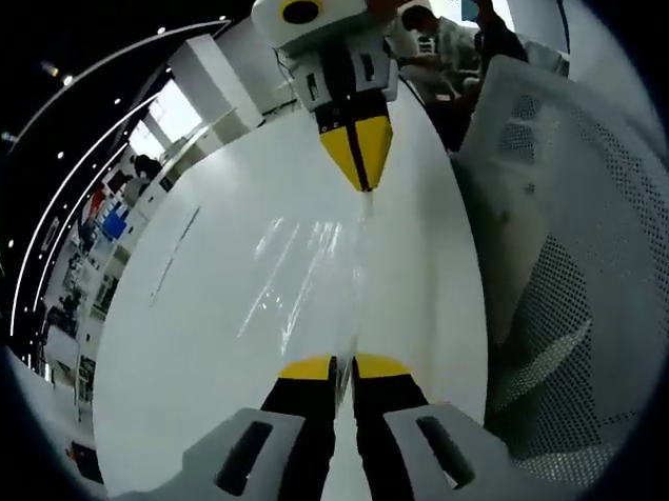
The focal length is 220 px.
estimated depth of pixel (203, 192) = 58.0 centimetres
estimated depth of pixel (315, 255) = 25.3 centimetres
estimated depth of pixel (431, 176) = 25.4 centimetres
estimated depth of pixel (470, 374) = 12.5 centimetres
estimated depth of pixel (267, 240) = 30.5 centimetres
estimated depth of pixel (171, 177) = 256.2 centimetres
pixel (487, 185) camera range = 19.1 centimetres
